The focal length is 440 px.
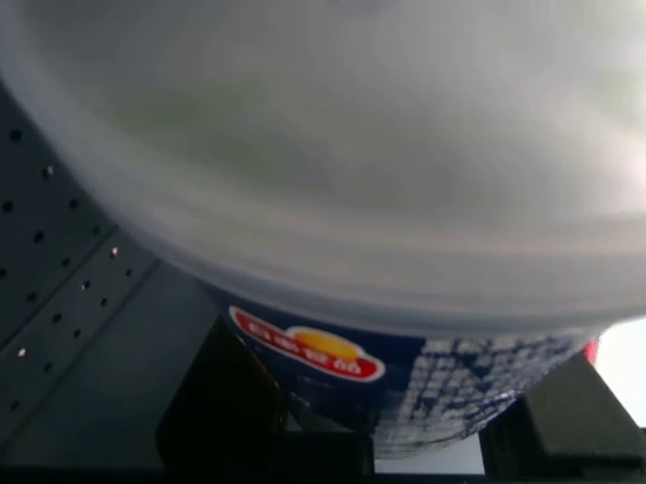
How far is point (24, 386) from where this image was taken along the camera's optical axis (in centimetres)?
24.0

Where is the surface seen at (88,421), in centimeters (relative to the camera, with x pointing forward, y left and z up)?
(26.1, 13.7, -10.5)

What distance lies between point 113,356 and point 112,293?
0.132ft

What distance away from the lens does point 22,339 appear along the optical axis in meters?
0.230

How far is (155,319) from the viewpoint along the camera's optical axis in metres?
0.299

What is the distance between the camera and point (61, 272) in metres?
0.242

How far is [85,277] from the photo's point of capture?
26.0cm

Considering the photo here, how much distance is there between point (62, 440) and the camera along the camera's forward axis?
25.3 centimetres

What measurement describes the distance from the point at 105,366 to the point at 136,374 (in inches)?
0.80

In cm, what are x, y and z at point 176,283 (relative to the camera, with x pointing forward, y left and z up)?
(31.6, 10.3, -2.9)

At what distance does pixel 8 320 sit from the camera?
221mm

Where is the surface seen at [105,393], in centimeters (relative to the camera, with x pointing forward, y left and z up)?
(27.1, 13.2, -9.2)

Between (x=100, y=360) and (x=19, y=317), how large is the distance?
6.7 centimetres

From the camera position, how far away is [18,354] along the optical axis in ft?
0.760

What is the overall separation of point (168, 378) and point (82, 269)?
84 mm

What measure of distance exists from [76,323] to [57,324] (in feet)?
0.043

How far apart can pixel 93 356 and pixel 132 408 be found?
0.043m

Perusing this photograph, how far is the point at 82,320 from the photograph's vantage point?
0.268 meters
